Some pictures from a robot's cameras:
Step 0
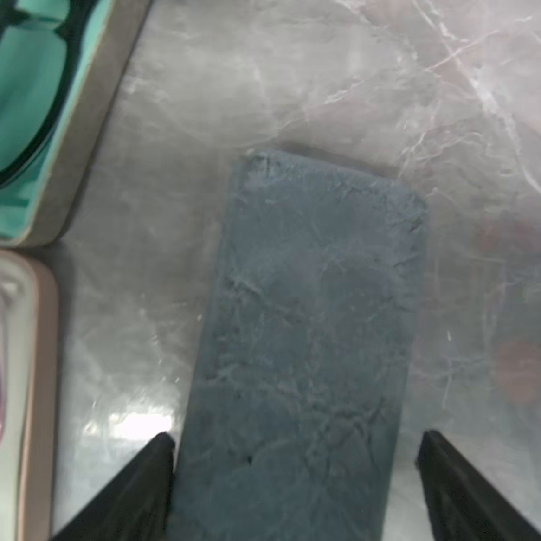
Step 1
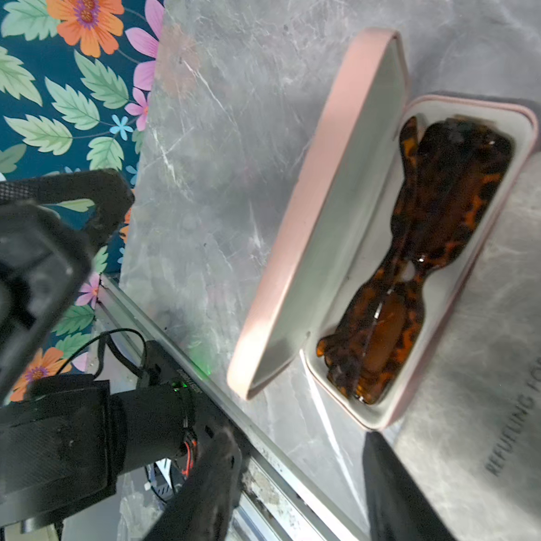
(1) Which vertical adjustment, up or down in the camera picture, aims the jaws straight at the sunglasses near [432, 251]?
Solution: up
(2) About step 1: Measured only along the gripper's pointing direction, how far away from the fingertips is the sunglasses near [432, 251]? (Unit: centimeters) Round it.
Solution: 8
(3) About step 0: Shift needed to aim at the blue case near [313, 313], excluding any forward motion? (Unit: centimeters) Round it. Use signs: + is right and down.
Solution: (1, -4)
